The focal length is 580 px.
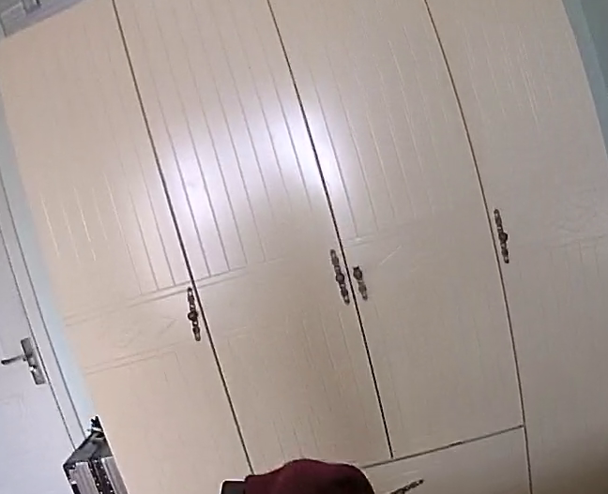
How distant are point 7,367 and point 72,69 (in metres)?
1.302

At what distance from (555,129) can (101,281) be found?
123.9cm

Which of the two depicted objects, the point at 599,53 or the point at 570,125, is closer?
the point at 570,125

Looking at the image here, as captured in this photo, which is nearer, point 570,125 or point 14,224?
point 570,125

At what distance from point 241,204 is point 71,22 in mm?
693

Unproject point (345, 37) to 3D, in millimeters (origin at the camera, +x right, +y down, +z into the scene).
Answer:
(108, -518, 1351)

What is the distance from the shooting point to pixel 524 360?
1.408 meters

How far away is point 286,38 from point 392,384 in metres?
0.913

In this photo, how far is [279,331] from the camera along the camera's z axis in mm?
1445

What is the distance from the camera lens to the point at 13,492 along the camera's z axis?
2.123m

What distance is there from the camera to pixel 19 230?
6.518ft

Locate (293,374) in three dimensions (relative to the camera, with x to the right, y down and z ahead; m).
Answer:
(-0.027, 0.328, 1.457)

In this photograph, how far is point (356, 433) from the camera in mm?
1465

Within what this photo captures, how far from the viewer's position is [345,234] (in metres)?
1.406

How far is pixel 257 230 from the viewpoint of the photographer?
141.6 centimetres

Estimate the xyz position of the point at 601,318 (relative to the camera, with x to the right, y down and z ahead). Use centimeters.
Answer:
(79.8, 16.6, 137.8)

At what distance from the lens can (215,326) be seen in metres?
1.451

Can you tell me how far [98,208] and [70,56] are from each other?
1.396ft

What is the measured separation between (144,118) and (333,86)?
475 millimetres

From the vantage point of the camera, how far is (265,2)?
135.1cm
